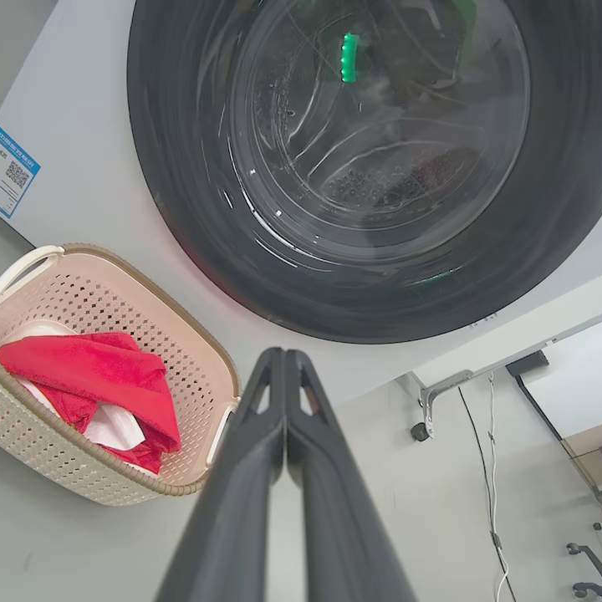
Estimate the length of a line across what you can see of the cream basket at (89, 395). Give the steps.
Actual size ~ 22.7 cm
Opposite edges: (39, 472), (160, 290)
Apparent size = sqrt((160 - 39)**2 + (472 - 290)**2) = 219 px
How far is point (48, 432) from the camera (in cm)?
33.4
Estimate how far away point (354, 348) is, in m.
0.533
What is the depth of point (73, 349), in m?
0.441
